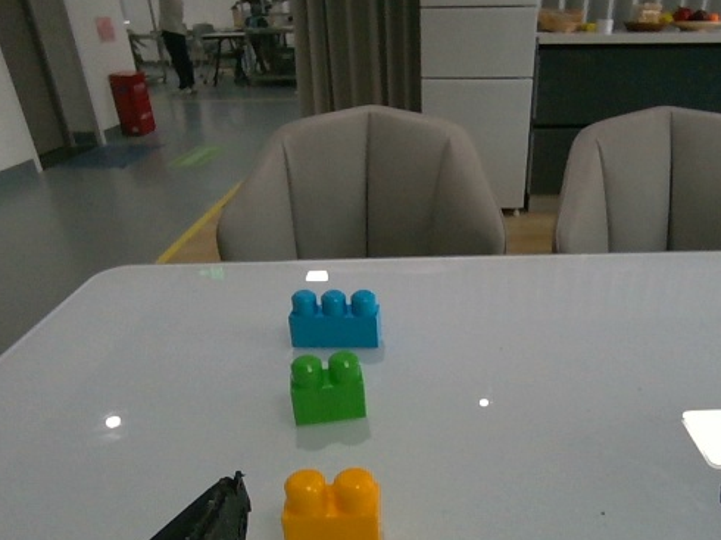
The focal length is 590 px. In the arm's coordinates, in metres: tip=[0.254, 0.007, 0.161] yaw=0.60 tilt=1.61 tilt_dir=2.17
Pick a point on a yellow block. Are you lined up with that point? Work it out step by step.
Yellow block: at (333, 512)
Spot straight below the gripper: below the picture
Offset right in the picture ≈ -0.055 m
Offset up in the picture ≈ 0.205 m
Picture right, in the arm's axes = (cos(yaw), sin(yaw)) = (cos(0.60), sin(0.60)) = (0.825, 0.565)
Picture up, in the arm's axes = (-sin(yaw), cos(yaw)) = (-0.565, 0.825)
Move = offset right × picture right + offset up × picture up = -0.055 × (0.825, 0.565) + 0.205 × (-0.565, 0.825) = (-0.161, 0.138) m
New position = tip + move = (0.254, 0.007) + (-0.161, 0.138) = (0.093, 0.145) m
Length of the move = √((-0.161)² + 0.138²) = 0.212 m
Lined up (within 0.02 m)? 0.212 ≥ 0.02, so no
